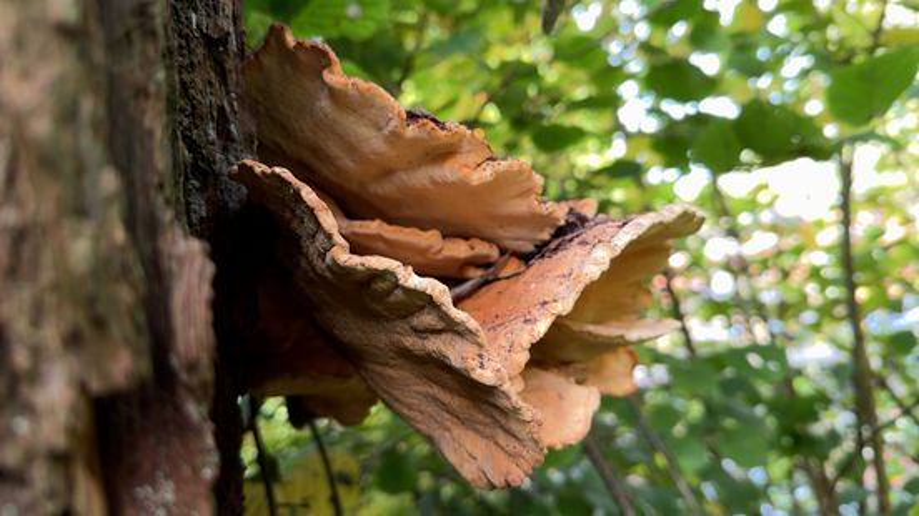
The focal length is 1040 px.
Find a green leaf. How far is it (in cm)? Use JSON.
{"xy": [779, 133], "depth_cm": 70.3}
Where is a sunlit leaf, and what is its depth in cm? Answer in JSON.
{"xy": [680, 80], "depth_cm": 79.1}
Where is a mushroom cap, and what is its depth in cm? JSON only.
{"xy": [403, 338], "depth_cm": 47.8}
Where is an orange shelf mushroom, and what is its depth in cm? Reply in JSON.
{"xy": [408, 262], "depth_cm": 52.8}
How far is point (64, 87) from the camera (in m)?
0.34
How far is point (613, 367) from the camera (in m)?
0.64
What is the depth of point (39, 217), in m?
0.34
